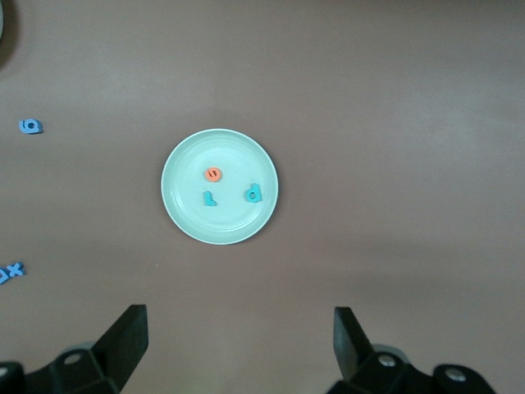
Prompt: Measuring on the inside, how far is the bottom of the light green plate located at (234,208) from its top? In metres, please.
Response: 0.021

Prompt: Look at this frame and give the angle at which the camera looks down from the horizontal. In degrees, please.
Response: 82

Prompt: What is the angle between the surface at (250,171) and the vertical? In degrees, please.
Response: 88

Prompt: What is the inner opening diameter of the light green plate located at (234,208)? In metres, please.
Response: 0.188

